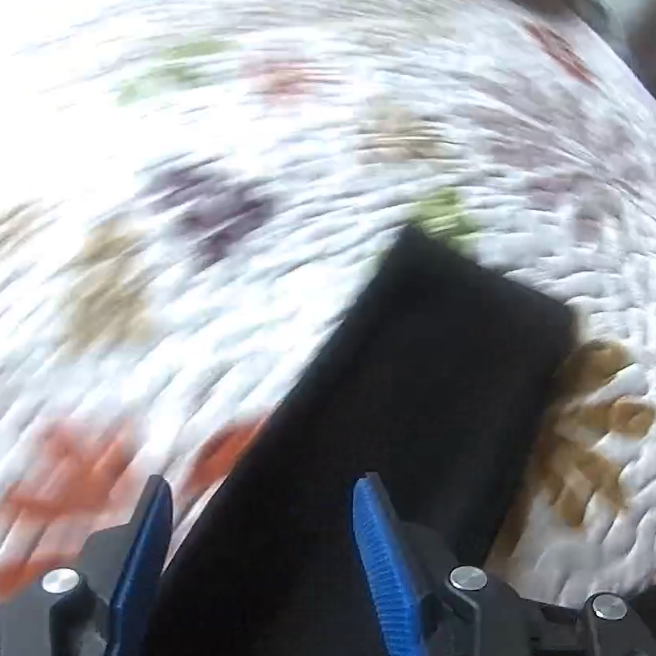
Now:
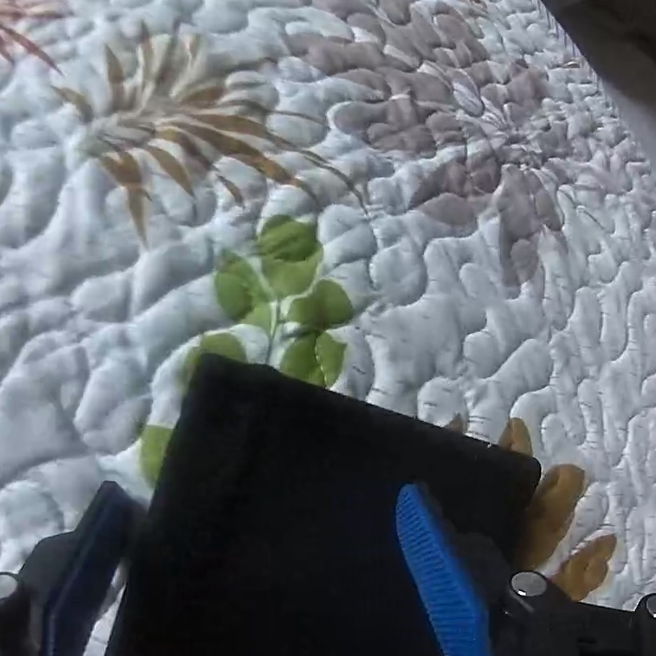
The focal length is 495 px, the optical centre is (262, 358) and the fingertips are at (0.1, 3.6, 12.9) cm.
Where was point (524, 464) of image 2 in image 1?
[568, 315]
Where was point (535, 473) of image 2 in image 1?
[578, 330]
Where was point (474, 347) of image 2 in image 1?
[547, 262]
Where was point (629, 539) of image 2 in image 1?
out of view
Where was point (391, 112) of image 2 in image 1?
[516, 148]
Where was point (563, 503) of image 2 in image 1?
[607, 365]
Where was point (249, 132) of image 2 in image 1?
[432, 149]
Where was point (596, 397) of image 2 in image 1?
[643, 319]
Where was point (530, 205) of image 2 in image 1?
[598, 202]
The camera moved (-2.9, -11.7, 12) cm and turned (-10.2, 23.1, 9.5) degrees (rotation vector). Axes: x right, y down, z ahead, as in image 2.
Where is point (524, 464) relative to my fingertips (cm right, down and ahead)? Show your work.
Match in image 1: (568, 315)
Lens distortion: too large to triangulate
Depth: about 13.5 cm
Right of the camera: about 8.1 cm
Down from the camera: about 3.3 cm
Offset = (right, down, depth) - fingertips = (8.1, 3.3, 13.5) - (0.1, 3.6, 12.9) = (8.0, -0.3, 0.6) cm
Is that point where the fingertips would close? no
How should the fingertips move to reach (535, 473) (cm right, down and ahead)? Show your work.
Match in image 1: (578, 330)
Lens distortion: too large to triangulate
Depth: about 13.5 cm
Right of the camera: about 8.5 cm
Down from the camera: about 3.6 cm
Offset = (right, down, depth) - fingertips = (8.5, 3.6, 13.5) - (0.1, 3.6, 12.9) = (8.4, 0.0, 0.6) cm
Is that point where the fingertips would close? no
